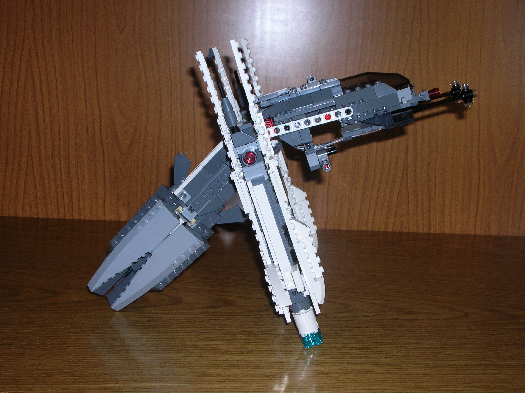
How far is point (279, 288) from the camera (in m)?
0.60
